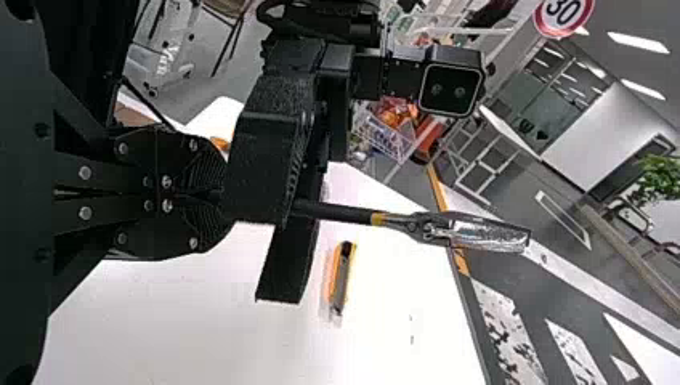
Which is closer to where the photo was taken from, pixel (582, 324) or pixel (611, 244)? Answer in a sentence.
=> Pixel (582, 324) is nearer.
Which is closer to where the photo was taken from, pixel (453, 175) or pixel (653, 169)? Answer in a sentence.
=> Pixel (453, 175) is nearer.
Which is closer to where the photo was taken from, pixel (613, 241) or pixel (422, 352)? Answer in a sentence.
=> Pixel (422, 352) is nearer.
